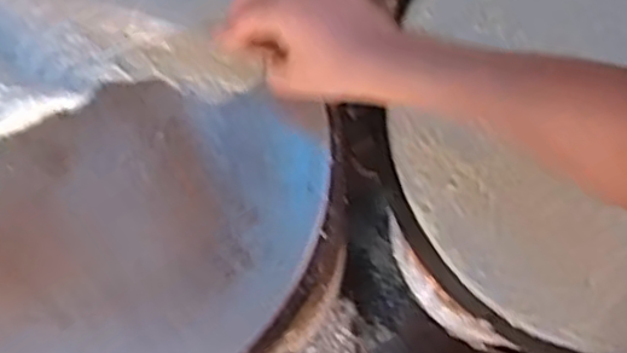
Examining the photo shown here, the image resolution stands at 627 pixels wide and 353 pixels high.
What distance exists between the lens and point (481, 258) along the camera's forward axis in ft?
1.826

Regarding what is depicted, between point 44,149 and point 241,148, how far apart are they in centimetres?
14.0

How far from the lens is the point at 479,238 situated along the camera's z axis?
21.99 inches

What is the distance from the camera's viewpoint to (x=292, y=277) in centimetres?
55.1

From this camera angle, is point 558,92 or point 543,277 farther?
point 543,277

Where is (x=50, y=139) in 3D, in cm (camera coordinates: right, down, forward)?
(-18.8, -2.7, 57.5)

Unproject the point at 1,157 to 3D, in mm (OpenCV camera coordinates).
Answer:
(-223, -14, 579)

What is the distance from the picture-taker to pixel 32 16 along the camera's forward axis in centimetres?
60.7

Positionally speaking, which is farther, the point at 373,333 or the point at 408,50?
the point at 373,333

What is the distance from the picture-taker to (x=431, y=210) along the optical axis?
1.860ft

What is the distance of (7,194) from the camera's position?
1.871 ft

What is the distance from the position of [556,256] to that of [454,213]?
3.09 inches

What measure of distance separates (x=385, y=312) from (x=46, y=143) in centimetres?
93.0

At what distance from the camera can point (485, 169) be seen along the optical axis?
0.563 m

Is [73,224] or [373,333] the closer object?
[73,224]

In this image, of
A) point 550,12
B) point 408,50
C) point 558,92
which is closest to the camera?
point 558,92

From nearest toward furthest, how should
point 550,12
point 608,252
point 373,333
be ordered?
point 608,252, point 550,12, point 373,333

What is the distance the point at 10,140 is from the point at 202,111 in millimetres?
138

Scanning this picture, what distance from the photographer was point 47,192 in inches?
22.19

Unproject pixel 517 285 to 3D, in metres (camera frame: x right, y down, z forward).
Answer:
(0.146, 0.078, 0.551)

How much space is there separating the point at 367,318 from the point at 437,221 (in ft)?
2.851

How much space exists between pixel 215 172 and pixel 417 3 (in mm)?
211

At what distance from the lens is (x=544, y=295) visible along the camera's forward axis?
547 mm
